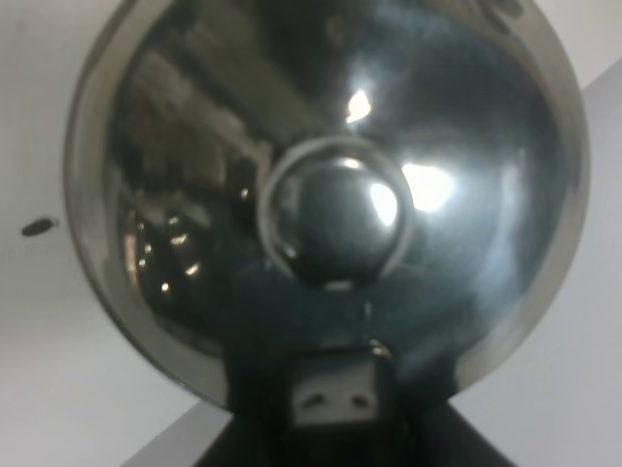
**Need depth of the spot at pixel (63, 149) from the camera. (Unit: metres) Answer in JSON.**
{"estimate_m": 0.203}

**Now determine: the spot at pixel (44, 185) or the spot at pixel (38, 350), which is farther from the camera? Answer in JSON.**
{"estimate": "spot at pixel (38, 350)"}

**Check the photo: how much farther is the spot at pixel (30, 222) than the spot at pixel (37, 18), in metres? Answer in JSON.**
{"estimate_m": 0.046}

